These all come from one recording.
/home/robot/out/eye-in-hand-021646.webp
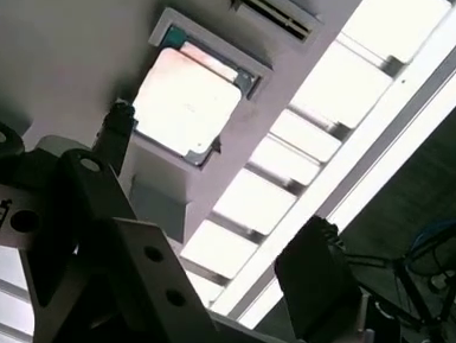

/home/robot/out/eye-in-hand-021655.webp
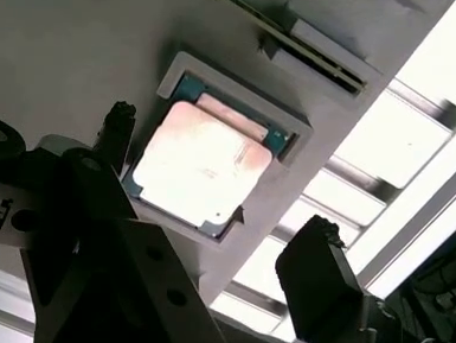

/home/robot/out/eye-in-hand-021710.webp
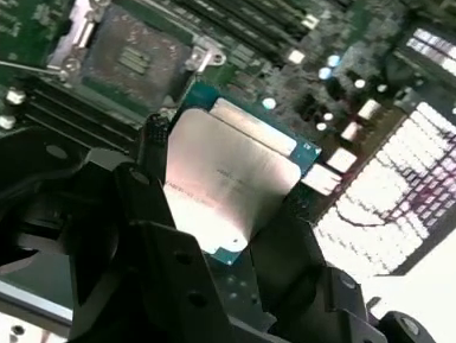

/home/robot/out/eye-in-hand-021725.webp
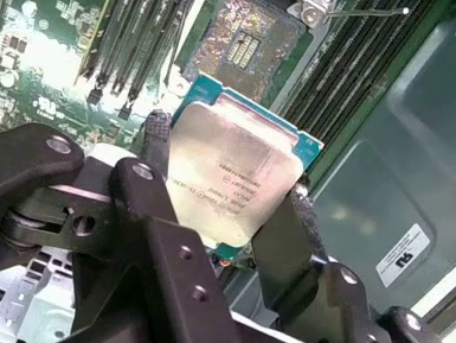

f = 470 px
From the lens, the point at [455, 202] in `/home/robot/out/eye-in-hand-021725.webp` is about 212 mm away.
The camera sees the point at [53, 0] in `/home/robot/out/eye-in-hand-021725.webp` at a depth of 268 mm.
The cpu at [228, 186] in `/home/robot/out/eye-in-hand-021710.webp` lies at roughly 149 mm from the camera.
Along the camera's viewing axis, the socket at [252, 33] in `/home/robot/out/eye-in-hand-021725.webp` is 281 mm out.
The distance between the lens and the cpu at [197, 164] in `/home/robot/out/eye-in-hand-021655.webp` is 178 mm.
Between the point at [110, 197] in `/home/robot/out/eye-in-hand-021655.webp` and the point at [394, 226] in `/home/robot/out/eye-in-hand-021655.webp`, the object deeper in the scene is the point at [394, 226] in `/home/robot/out/eye-in-hand-021655.webp`.
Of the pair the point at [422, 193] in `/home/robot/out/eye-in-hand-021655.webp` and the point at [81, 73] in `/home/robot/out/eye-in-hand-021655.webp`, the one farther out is the point at [422, 193] in `/home/robot/out/eye-in-hand-021655.webp`.
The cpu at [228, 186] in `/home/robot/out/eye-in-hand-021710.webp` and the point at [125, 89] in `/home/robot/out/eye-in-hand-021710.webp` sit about 195 mm from each other.
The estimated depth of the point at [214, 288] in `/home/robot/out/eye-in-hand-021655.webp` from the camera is 225 mm.
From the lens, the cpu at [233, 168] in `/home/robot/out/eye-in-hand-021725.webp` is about 146 mm away.
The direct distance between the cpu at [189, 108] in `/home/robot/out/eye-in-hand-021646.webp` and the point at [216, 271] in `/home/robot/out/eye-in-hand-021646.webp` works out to 119 mm.
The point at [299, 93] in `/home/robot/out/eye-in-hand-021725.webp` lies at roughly 300 mm from the camera.
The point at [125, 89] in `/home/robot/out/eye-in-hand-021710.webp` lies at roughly 321 mm from the camera.
